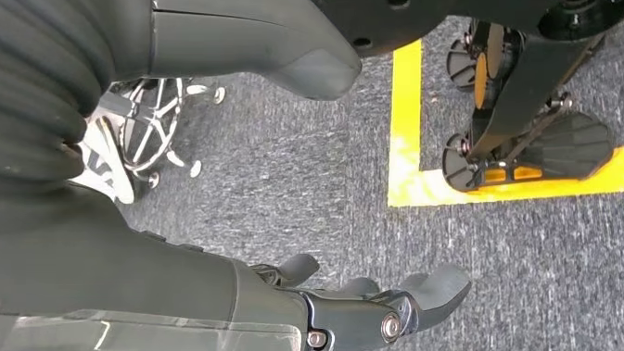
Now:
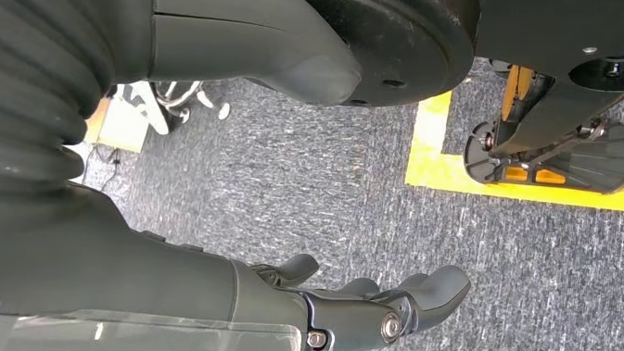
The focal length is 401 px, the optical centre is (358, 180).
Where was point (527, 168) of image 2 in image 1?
[504, 165]
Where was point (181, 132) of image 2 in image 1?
[151, 198]
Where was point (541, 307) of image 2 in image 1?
[543, 302]
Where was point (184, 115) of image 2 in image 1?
[154, 179]
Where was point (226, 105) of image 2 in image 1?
[197, 162]
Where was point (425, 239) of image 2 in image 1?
[417, 257]
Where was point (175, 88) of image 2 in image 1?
[144, 150]
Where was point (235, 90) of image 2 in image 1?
[206, 146]
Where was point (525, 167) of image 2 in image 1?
[502, 165]
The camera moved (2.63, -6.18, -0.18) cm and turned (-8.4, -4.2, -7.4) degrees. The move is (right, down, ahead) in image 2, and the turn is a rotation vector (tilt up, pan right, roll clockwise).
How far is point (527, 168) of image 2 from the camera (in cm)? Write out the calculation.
In image 1: (504, 165)
Lens distortion: small
With the camera's turn undone = (504, 165) rotated by (8.4, 4.2, 7.4) degrees = (545, 126)
Parallax in y = 126 - 168 = -42 px
Pixels from centre = 126 - 180 = -54 px
Depth = (focal length · move down - pixels from centre · move ahead) / parallax = (401 · (-6.18) - (-54) · (-0.18)) / (-42) = (-2478.18 - 9.72) / (-42) = -2487.9 / (-42) = 59.2 cm
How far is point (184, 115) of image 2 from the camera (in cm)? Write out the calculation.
In image 1: (154, 179)
Lens distortion: small
With the camera's turn undone = (154, 179) rotated by (8.4, 4.2, 7.4) degrees = (192, 97)
Parallax in y = 97 - 115 = -18 px
Pixels from centre = 97 - 180 = -83 px
Depth = (focal length · move down - pixels from centre · move ahead) / parallax = (401 · (-6.18) - (-83) · (-0.18)) / (-18) = (-2478.18 - 14.94) / (-18) = -2493.12 / (-18) = 138.5 cm
